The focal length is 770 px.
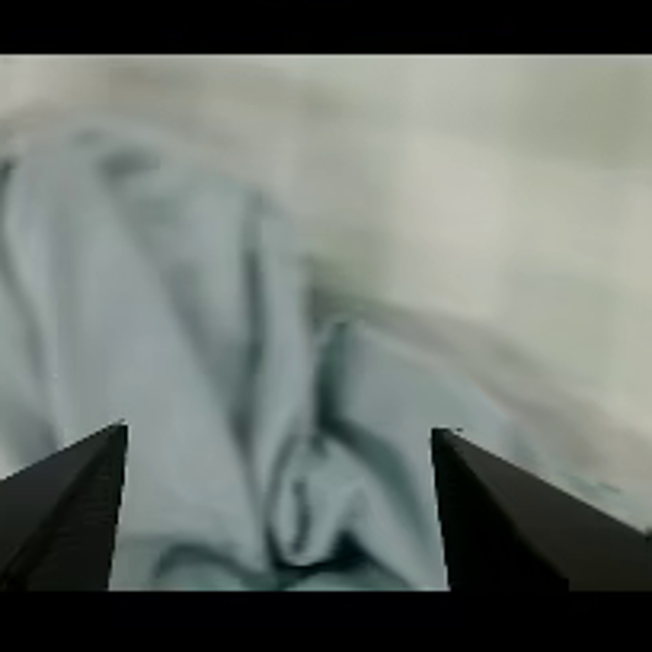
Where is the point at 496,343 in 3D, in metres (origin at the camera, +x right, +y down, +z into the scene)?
(0.060, 0.006, 0.273)

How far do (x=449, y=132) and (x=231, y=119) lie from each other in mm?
81

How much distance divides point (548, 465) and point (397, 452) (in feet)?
0.170

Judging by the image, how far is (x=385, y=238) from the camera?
279 mm

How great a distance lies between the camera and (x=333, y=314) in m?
0.283

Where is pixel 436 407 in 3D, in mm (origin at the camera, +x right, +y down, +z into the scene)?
(39, 29, 274)

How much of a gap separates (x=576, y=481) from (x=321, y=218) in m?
0.129

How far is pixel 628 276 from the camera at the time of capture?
265mm

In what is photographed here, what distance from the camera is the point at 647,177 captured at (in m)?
0.263

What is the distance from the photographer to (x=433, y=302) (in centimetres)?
27.7

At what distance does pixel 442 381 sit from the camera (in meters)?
0.274

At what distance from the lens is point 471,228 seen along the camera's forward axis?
0.899ft

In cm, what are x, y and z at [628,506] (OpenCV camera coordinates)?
(10.3, 6.2, 26.7)

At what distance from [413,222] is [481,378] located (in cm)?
6.1

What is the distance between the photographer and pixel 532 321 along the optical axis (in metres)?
0.271

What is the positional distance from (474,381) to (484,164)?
76mm

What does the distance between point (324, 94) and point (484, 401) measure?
0.410 feet

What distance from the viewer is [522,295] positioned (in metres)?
0.271
